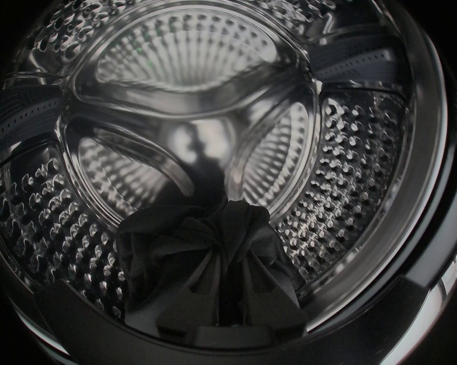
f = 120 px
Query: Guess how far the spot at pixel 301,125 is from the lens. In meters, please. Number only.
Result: 0.242
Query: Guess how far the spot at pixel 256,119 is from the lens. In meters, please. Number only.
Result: 0.175
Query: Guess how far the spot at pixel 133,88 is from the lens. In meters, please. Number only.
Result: 0.108
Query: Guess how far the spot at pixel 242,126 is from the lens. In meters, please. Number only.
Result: 0.170
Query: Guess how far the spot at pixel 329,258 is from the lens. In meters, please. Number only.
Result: 0.170
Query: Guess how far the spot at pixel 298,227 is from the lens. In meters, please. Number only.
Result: 0.255
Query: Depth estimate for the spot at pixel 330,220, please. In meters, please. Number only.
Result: 0.201
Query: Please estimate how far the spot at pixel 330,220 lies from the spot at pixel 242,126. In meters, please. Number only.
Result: 0.249
